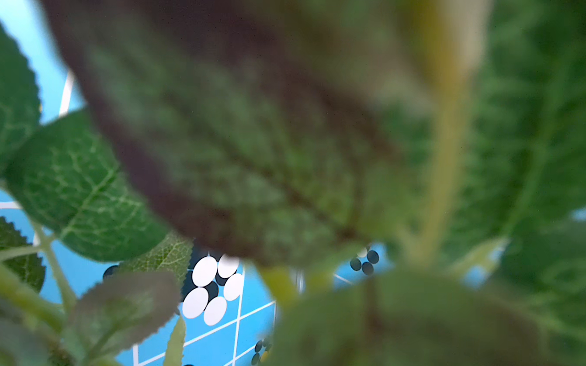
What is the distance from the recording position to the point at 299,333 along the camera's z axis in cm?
6.4

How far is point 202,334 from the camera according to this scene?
46.0 centimetres

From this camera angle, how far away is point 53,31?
0.05 metres

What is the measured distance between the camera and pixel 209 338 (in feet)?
1.55

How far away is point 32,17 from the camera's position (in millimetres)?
255
